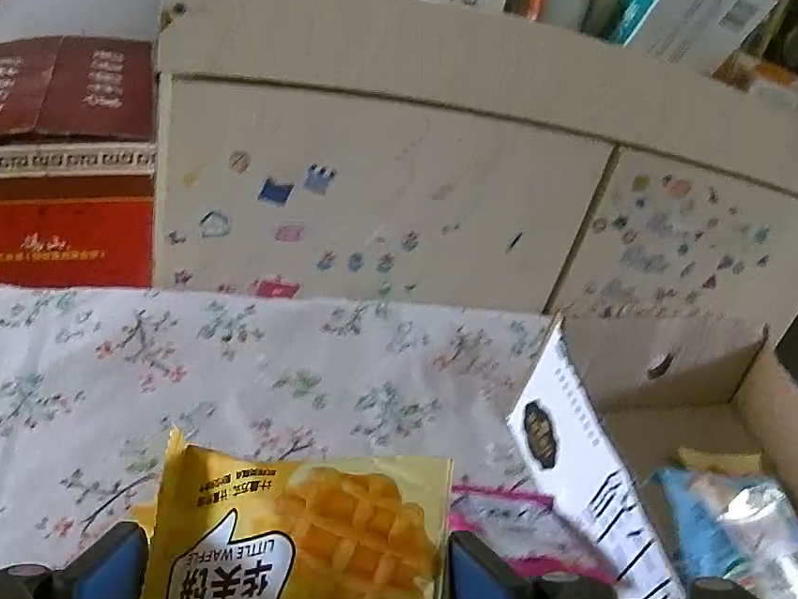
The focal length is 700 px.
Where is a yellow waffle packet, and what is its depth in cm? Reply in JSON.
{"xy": [296, 584], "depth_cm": 13.0}
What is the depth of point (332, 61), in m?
0.34
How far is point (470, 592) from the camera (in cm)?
11.8
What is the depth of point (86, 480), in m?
0.33
